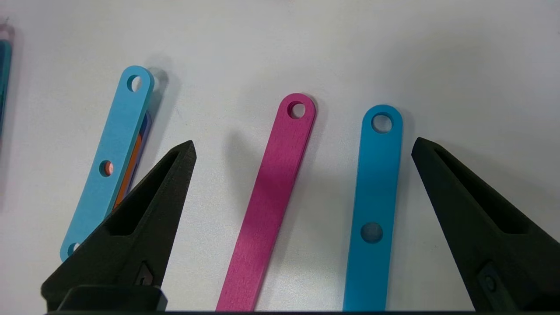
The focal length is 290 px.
How far does the camera sit from the blue bar near column 374, row 188 (cm)? Leave out the unit.
Answer: 13.0
depth from camera for the slanted pink bar near column 271, row 192
Measure in cm. Leave out the unit.
Answer: 14.2
Is it the spot at pixel column 525, row 241 or the spot at pixel column 525, row 88 that's farther from the camera?
Answer: spot at pixel column 525, row 88
How long would a straight line from the blue bar near column 374, row 188 to the slanted pink bar near column 271, row 192 be (cm)? Leave out the unit.
Answer: 4.9
The spot at pixel column 267, row 209 is how far from the camera (cm)? Leave out the unit.
Answer: 14.2
What's the length of the vector from the spot at pixel column 203, row 208 to the spot at pixel column 215, row 112 (cm)? Leave out the unit.
Answer: 5.3
Depth reading at the spot at pixel column 169, row 204 (cm)? Leave out the unit.
Answer: 9.8
How far from the camera would you say the spot at pixel column 325, row 29 is (cm)? Leave out the unit.
Answer: 14.6
